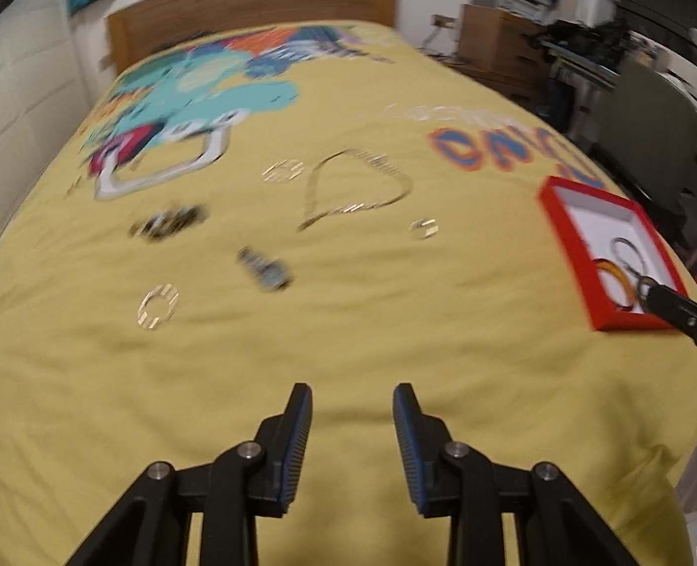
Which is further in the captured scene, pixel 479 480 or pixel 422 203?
pixel 422 203

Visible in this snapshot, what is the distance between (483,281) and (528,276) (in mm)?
54

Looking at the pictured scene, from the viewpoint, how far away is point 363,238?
0.915 ft

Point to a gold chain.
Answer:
(358, 190)

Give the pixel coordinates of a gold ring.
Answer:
(158, 306)

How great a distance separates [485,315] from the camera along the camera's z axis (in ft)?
0.768

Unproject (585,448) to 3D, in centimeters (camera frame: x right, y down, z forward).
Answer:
(18.0, 12.0, 15.6)

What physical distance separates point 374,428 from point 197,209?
0.931 ft

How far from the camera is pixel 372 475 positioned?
16.5cm

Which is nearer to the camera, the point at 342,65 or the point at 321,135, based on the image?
the point at 321,135

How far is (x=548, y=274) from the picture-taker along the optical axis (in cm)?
26.4

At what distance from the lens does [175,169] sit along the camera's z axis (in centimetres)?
36.4

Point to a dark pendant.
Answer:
[265,271]

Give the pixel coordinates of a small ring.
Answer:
(423, 228)

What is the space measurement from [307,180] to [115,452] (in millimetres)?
325

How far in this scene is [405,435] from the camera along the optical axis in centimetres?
8.8

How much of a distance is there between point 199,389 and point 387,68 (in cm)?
90.8

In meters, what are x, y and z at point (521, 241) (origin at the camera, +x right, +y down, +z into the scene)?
(0.183, -0.048, 0.289)

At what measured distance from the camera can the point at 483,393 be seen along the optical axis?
194mm

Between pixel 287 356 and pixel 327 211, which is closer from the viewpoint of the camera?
pixel 287 356

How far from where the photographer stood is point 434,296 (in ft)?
0.804
